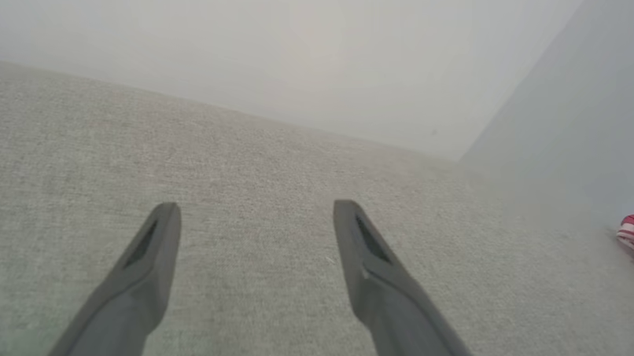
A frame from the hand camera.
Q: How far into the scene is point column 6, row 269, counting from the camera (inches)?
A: 5.2 inches
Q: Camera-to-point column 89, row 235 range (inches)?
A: 6.3 inches
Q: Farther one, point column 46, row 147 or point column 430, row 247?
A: point column 430, row 247
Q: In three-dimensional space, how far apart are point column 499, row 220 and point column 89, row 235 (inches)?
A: 11.5 inches
